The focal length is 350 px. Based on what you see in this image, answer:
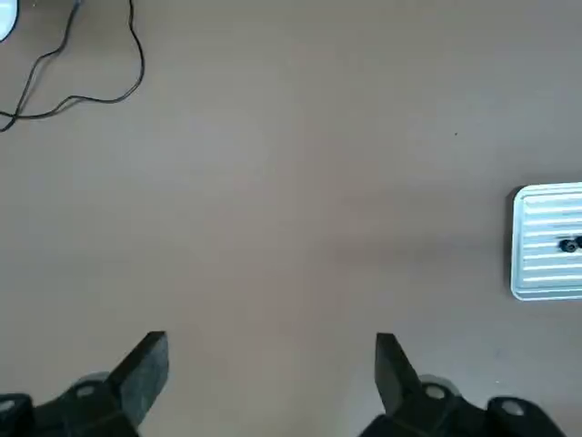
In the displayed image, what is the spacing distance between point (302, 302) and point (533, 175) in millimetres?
445

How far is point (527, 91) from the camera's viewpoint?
562 millimetres

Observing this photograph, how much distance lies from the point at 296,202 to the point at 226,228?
12.9 centimetres

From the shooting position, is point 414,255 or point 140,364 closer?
point 140,364

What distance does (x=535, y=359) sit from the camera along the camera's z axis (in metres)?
0.632

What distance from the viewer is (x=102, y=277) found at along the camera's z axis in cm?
63.0

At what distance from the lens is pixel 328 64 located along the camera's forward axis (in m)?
0.564

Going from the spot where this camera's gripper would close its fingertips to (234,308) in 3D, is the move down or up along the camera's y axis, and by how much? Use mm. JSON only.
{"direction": "down", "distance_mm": 101}

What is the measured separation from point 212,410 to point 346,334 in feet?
0.965

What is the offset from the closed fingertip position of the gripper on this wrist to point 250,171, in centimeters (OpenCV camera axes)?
(-6.2, -13.8, 43.8)

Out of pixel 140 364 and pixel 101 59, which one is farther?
pixel 101 59

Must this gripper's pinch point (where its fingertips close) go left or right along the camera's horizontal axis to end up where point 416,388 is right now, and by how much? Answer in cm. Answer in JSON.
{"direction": "right", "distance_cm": 4.3}

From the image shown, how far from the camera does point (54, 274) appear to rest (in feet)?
2.073

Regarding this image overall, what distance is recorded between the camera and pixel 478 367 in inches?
25.08

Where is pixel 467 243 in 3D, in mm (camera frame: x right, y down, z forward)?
(301, 34, 603)

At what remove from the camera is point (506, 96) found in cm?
56.4

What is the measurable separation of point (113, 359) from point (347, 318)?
1.453ft

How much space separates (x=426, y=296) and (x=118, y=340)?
0.566 m

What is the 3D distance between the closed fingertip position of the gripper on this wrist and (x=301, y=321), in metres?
0.494

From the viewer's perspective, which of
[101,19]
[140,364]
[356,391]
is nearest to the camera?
[140,364]

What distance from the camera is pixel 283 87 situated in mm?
571

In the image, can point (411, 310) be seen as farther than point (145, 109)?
Yes

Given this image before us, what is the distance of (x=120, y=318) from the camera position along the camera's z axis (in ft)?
2.105

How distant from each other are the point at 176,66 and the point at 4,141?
0.327 metres

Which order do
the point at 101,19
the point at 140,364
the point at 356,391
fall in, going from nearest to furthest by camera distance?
the point at 140,364
the point at 101,19
the point at 356,391

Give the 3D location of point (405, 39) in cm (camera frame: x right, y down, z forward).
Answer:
(17.8, -29.1, 55.5)

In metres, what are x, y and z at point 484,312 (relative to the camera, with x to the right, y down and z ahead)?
(0.340, 0.158, 0.621)
